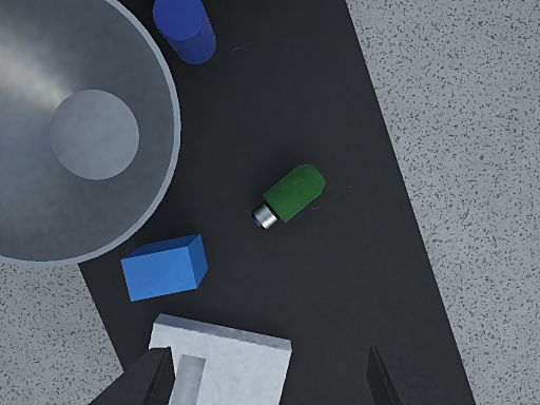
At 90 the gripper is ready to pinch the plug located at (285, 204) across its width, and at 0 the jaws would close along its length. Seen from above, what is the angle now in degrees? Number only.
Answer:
39
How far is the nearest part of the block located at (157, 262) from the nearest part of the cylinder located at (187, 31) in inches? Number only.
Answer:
4.3
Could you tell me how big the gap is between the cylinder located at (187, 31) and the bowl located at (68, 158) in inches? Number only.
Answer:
0.4
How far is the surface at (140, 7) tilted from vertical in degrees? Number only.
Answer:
0
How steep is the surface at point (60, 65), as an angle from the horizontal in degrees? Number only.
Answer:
49
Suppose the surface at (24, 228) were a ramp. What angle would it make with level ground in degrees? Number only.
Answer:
61
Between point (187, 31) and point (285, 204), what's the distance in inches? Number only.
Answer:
4.2
